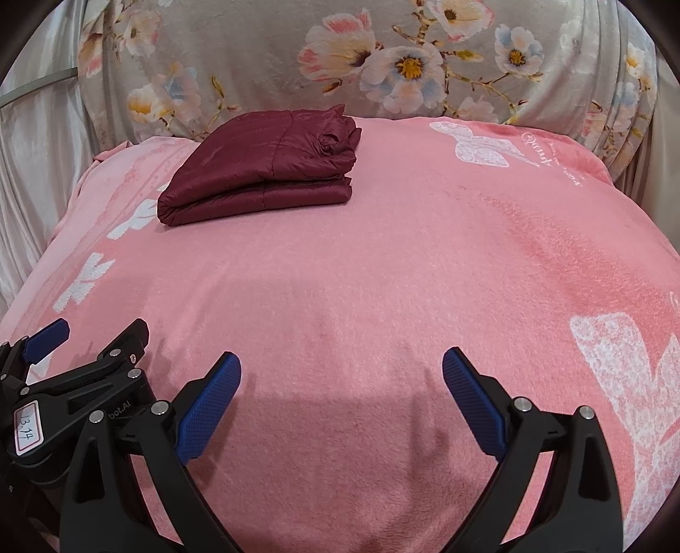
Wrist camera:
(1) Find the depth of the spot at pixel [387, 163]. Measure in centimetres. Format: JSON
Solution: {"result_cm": 36.7}
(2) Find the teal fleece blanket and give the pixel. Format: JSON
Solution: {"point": null}
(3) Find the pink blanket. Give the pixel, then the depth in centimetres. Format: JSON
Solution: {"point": [382, 277], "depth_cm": 19.4}
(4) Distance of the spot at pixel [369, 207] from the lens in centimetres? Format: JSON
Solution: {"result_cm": 27.2}
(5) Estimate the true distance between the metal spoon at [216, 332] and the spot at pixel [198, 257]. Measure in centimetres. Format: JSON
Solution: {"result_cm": null}
